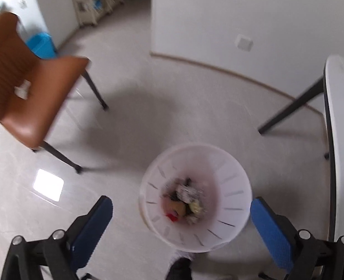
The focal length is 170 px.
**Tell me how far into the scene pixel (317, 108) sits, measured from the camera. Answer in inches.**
Roughly 45.6 inches from the viewpoint.

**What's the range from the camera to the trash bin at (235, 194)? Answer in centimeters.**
It's 42.2 centimeters away.

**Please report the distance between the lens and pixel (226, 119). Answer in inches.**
Its depth is about 41.4 inches.

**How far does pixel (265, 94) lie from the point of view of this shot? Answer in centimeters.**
Around 118.1 centimeters.

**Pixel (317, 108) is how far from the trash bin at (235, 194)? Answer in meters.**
About 1.481 meters, straight-line.

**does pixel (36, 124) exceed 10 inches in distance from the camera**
Yes.

